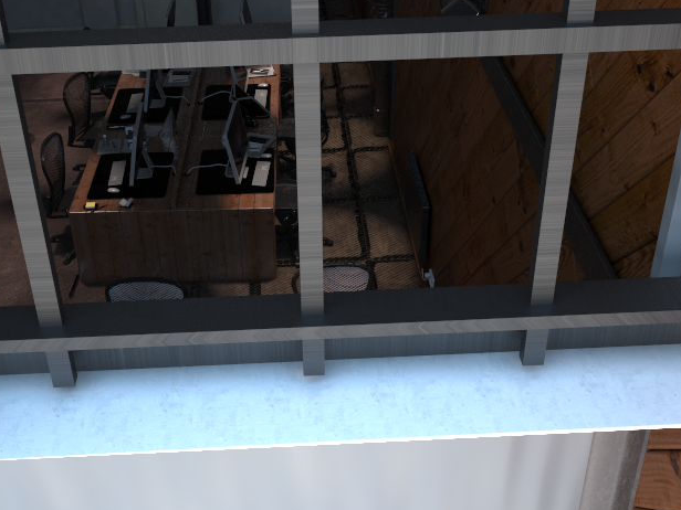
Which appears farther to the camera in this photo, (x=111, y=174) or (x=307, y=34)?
(x=111, y=174)

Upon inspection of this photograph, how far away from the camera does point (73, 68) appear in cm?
218

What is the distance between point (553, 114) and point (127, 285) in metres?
4.96

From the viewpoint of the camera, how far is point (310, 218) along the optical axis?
97.4 inches

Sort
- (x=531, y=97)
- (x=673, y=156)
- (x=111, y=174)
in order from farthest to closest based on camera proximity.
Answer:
(x=111, y=174) > (x=531, y=97) > (x=673, y=156)

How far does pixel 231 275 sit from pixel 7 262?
2.12m

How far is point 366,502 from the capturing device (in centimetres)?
356

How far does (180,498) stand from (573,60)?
82.7 inches

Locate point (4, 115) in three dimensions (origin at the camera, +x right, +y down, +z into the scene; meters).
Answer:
(-0.78, -0.33, 2.26)

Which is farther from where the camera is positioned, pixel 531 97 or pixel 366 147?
pixel 366 147

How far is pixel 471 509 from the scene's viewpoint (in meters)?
3.62

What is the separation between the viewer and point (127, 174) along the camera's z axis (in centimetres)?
878

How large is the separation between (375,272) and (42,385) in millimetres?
6133

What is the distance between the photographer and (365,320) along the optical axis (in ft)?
8.60

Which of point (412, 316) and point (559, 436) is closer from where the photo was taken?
point (412, 316)

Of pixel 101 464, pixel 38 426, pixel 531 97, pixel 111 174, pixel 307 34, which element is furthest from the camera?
pixel 111 174

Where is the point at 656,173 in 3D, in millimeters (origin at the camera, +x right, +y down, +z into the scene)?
(1051, -271, 3305)

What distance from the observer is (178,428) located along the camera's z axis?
2626 mm

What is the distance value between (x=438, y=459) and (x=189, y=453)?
87 centimetres

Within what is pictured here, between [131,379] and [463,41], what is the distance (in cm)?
134

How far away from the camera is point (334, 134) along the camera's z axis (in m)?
11.1

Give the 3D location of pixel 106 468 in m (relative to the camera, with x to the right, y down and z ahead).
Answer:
(-0.81, 0.74, 3.38)

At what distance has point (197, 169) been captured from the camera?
8.87m
